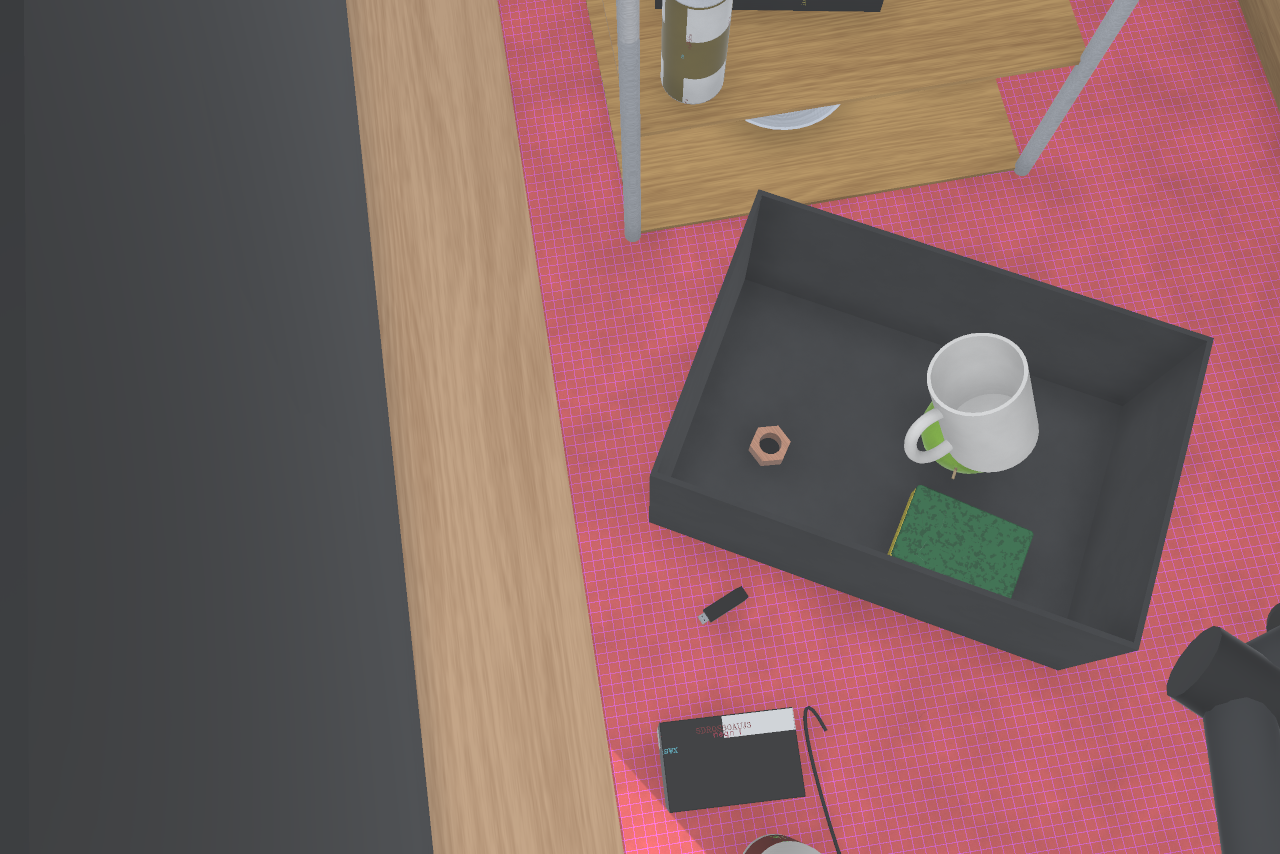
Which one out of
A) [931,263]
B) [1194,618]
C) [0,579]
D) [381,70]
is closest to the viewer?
[0,579]

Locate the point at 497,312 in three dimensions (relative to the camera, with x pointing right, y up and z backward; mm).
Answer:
(-223, 179, -1788)

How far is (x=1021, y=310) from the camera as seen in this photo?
965mm

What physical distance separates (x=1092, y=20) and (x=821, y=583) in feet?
2.180

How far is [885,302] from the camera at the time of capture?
1.042m

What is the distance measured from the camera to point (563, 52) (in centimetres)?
118.0

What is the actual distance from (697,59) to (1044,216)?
431 mm

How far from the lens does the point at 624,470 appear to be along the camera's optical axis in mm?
1051

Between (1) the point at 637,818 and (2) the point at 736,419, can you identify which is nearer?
(1) the point at 637,818

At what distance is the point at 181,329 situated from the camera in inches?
34.82

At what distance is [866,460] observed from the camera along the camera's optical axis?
1050mm

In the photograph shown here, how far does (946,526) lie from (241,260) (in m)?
0.693

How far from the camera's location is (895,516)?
1.034m

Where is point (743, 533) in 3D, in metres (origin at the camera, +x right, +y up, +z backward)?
(0.085, -0.088, -0.943)

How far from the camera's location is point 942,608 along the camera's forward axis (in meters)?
0.936

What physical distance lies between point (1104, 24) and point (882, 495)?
432 millimetres

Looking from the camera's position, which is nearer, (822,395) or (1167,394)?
(1167,394)

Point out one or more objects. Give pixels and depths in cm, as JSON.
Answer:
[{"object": "nut", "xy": [774, 435], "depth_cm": 104.5}]
